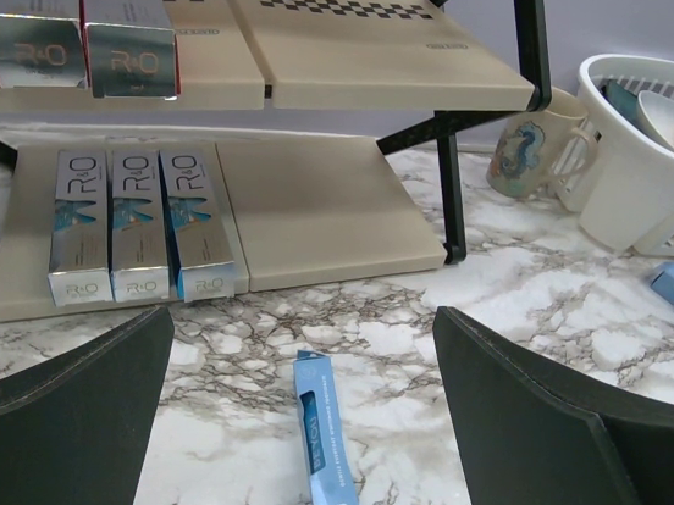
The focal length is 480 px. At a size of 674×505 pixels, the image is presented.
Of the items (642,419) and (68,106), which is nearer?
(642,419)

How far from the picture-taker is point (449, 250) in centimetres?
57.4

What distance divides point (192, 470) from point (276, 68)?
31.2 centimetres

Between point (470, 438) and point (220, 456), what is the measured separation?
312 millimetres

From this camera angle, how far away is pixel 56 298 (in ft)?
1.31

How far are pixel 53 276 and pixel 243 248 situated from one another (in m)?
0.18

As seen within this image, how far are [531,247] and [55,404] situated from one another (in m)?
0.64

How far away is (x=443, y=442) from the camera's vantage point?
0.42m

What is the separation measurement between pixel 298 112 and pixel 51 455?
67.4 centimetres

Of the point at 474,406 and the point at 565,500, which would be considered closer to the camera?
the point at 565,500

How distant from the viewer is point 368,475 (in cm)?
38.7

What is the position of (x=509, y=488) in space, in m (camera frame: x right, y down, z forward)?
(0.032, 0.044, 0.090)

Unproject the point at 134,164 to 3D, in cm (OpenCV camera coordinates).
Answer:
(-21.7, -9.5, 50.5)

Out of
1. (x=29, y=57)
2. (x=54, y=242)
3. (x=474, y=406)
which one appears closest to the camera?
(x=474, y=406)

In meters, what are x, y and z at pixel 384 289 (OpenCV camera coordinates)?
(0.052, 0.042, 0.537)

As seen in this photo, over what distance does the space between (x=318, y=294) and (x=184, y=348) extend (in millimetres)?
149

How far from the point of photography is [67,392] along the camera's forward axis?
88 mm

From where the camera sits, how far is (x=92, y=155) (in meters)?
0.50

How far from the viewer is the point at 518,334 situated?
526 millimetres

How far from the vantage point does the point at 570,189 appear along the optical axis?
2.256 feet

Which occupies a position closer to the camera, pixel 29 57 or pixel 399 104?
pixel 29 57

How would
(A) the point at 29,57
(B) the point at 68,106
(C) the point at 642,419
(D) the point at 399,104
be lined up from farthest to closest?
(D) the point at 399,104 > (B) the point at 68,106 > (A) the point at 29,57 > (C) the point at 642,419

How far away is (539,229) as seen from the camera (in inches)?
26.47
